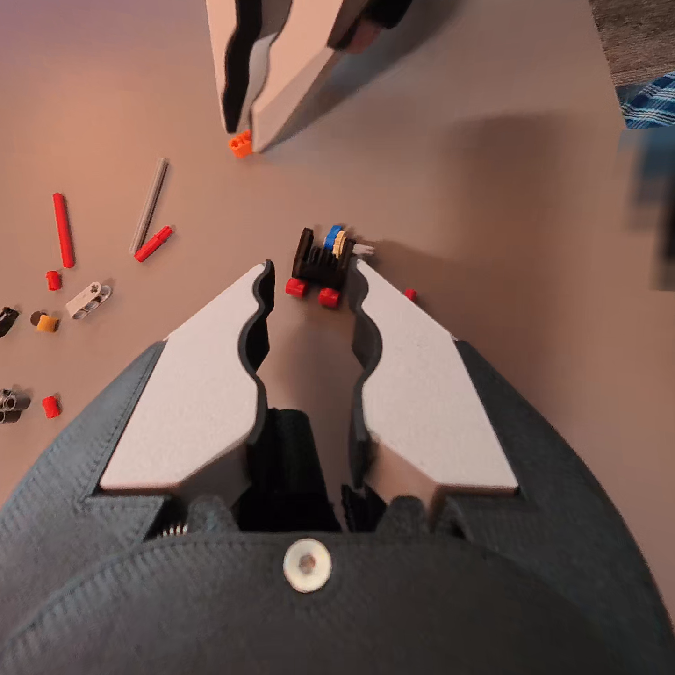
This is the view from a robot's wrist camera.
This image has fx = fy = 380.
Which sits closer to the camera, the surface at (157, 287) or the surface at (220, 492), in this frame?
The surface at (220, 492).
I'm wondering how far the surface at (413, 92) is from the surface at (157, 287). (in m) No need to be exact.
0.16m.
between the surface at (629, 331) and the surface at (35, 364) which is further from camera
The surface at (35, 364).
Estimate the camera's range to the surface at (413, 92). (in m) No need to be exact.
0.18m.
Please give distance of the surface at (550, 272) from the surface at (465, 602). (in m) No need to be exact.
0.14m.
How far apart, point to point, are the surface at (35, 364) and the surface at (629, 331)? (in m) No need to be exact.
0.27m.
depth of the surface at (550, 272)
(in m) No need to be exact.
0.16m.
